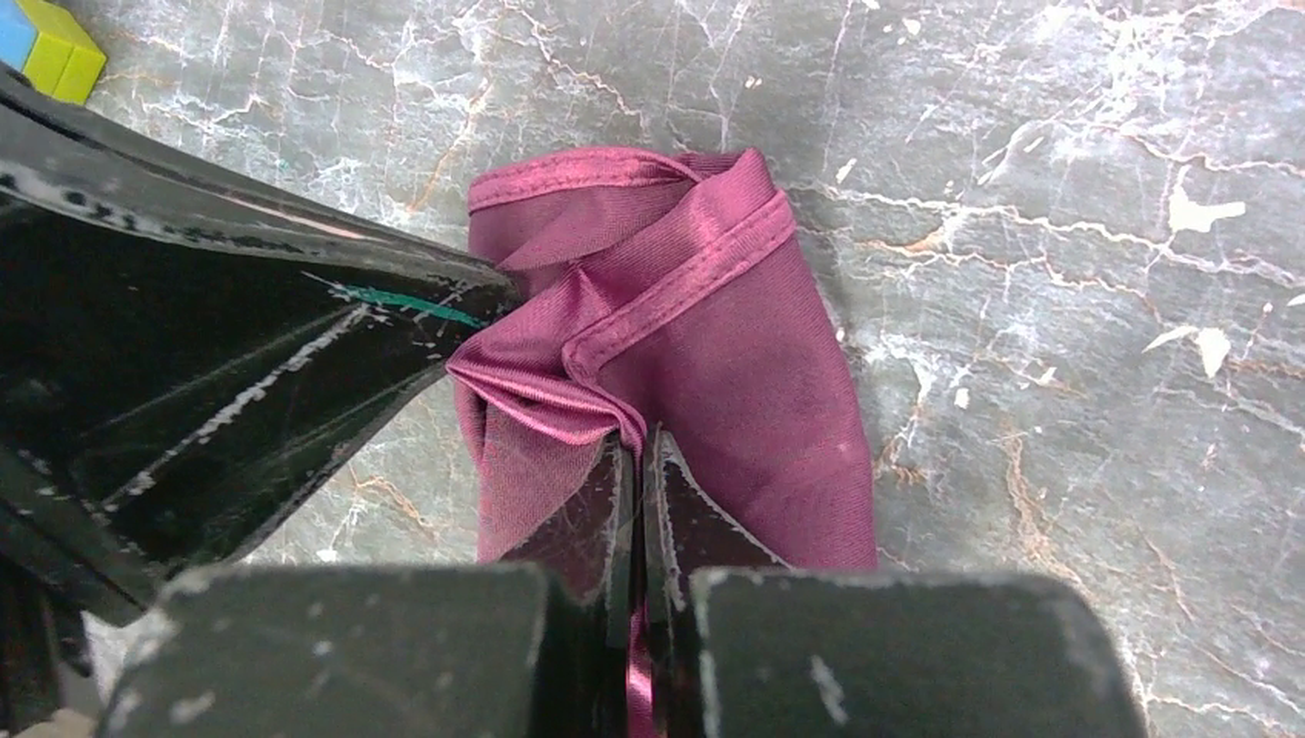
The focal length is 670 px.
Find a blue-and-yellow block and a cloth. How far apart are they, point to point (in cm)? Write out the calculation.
Blue-and-yellow block: pixel (46, 46), depth ≈ 22.4 cm
Cloth: pixel (668, 331), depth ≈ 13.6 cm
Offset across the image ≈ 23.1 cm
Depth offset = 22.4 - 13.6 = 8.8 cm
Total distance = sqrt(offset across the image^2 + depth offset^2) = sqrt(23.1^2 + 8.8^2) = 24.7 cm
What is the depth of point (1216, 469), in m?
0.119
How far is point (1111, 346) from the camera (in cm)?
12.5
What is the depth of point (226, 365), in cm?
10.2
